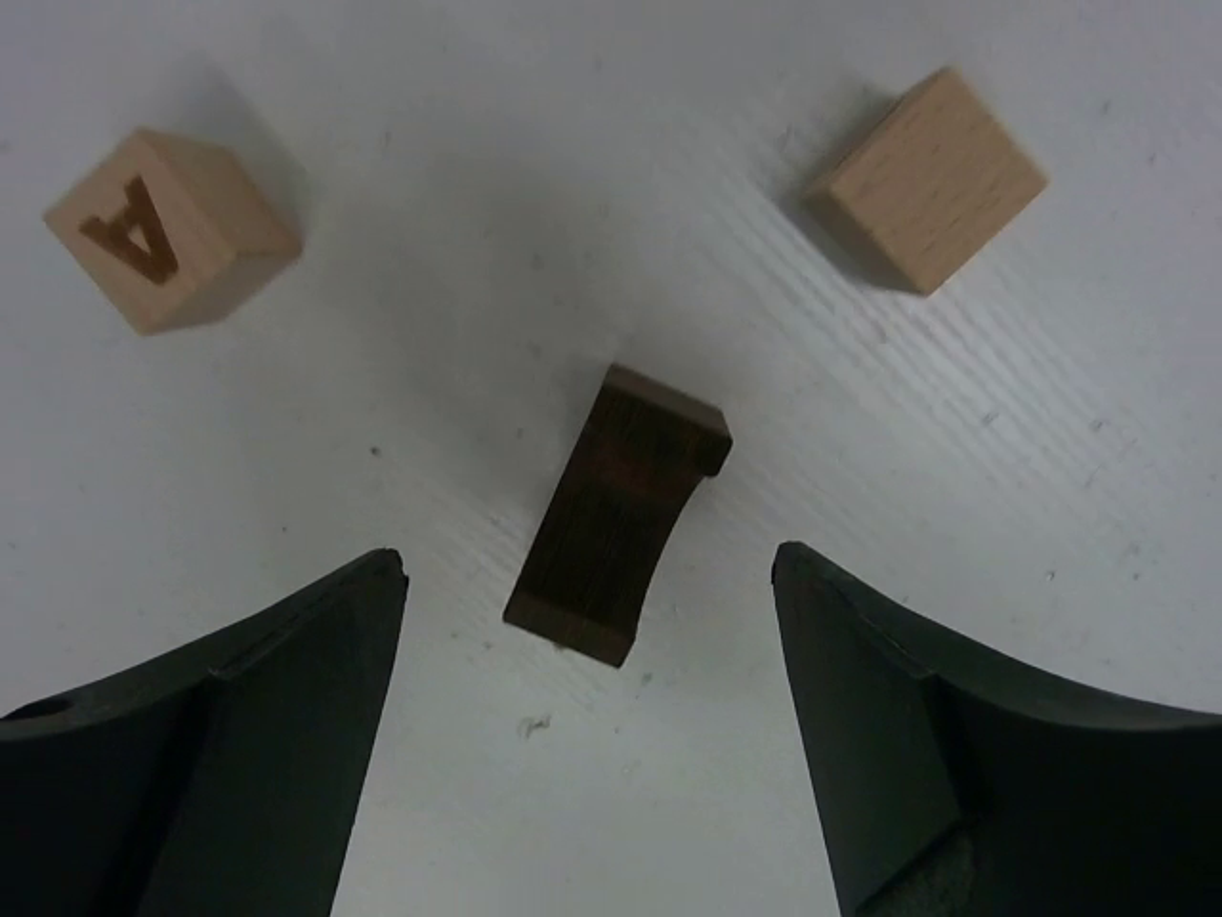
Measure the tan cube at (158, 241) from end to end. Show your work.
True size ~ 4.0 cm
Opposite edges: (101, 290), (243, 171)
Apparent size = sqrt((243 - 101)**2 + (290 - 171)**2) = 185 px
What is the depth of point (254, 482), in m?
0.194
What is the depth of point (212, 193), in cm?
15.4
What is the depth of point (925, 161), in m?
0.138
